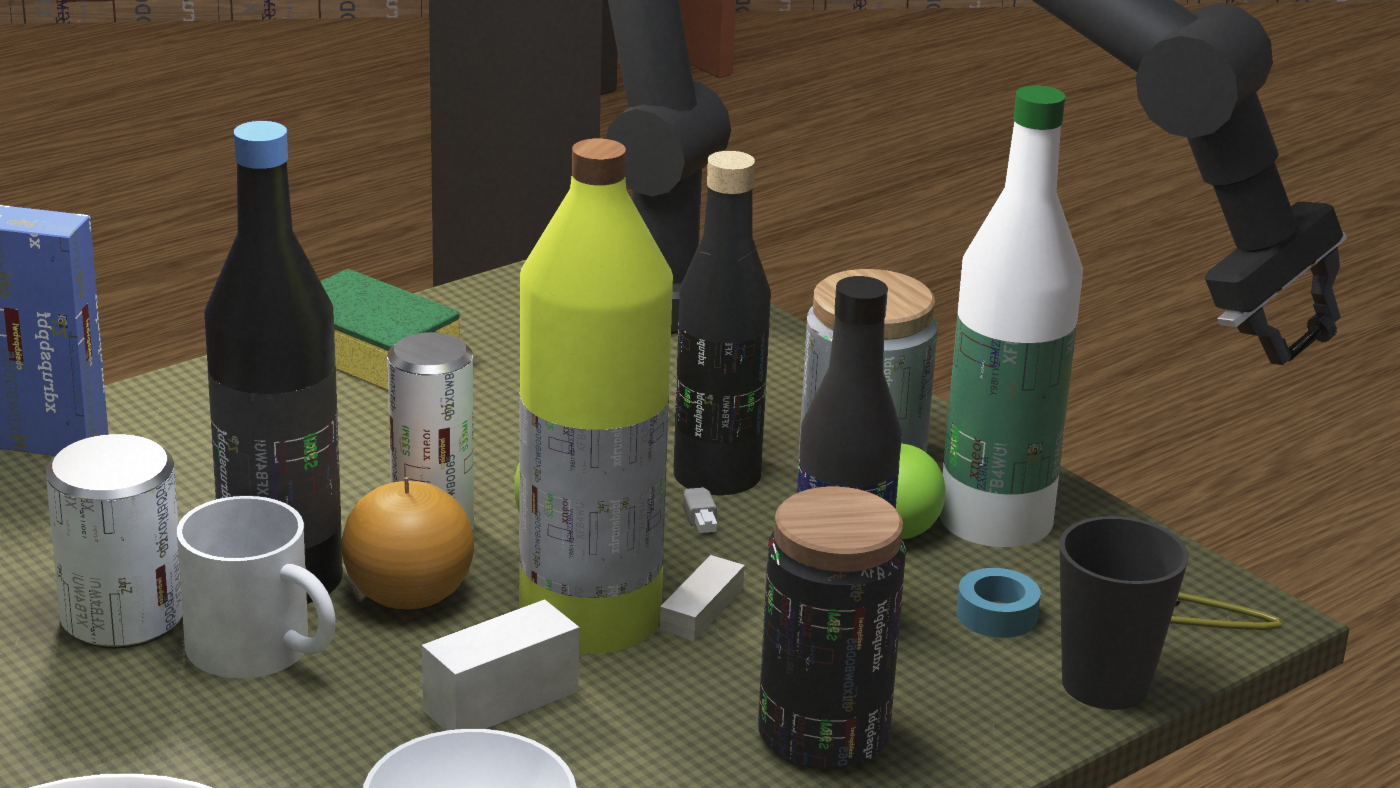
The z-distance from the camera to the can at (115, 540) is one hundred forty-nine centimetres.
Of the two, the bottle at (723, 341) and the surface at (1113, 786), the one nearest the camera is the bottle at (723, 341).
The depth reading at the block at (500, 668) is one hundred forty-six centimetres.
